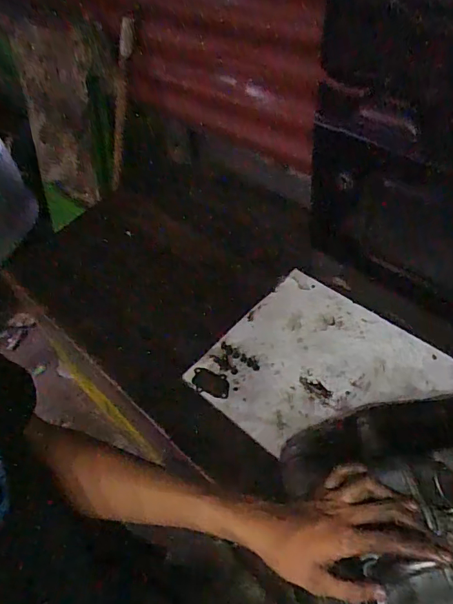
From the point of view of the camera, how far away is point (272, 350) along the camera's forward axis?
85.8cm

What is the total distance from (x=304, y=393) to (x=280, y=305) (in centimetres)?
18.9

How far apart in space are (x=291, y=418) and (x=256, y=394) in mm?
75

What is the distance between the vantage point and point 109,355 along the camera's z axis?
84.6 cm

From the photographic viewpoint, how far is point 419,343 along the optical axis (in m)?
0.842

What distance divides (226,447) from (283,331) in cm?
24.9

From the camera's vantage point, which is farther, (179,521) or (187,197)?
(187,197)

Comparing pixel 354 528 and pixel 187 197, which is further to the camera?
pixel 187 197

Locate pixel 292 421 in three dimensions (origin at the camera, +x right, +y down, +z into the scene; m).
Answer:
(0.115, 0.207, 0.775)

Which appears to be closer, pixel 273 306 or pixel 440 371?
pixel 440 371

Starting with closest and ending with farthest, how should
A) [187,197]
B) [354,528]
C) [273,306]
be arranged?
1. [354,528]
2. [187,197]
3. [273,306]

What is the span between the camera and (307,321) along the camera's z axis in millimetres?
888

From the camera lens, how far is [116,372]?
840 millimetres

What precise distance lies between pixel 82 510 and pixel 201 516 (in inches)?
4.67

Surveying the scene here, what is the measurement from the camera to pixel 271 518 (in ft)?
1.377

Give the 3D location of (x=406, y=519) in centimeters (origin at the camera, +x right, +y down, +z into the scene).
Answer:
(15.6, 18.9, 38.9)

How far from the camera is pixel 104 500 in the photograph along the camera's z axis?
1.425 feet

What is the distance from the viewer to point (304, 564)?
39.5 cm

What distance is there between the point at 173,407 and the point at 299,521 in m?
0.436

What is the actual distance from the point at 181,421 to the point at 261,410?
0.144m

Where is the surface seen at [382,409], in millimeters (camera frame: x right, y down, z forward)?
(266, 183, 762)

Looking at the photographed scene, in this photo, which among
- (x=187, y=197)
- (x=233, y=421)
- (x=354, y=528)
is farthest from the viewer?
(x=233, y=421)

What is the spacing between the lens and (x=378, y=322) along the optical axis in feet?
2.884
